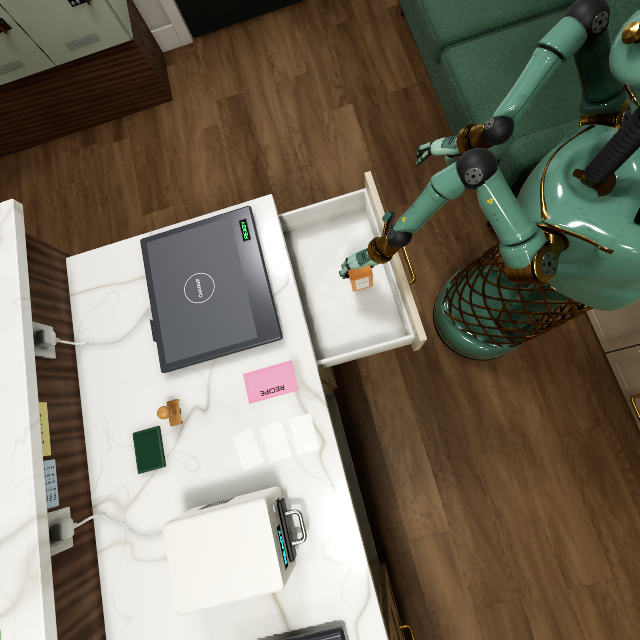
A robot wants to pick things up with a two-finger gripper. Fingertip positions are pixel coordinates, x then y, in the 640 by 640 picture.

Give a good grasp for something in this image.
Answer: [[132, 454], [166, 444]]

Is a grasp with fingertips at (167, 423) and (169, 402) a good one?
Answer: Yes

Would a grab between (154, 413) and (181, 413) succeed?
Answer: Yes

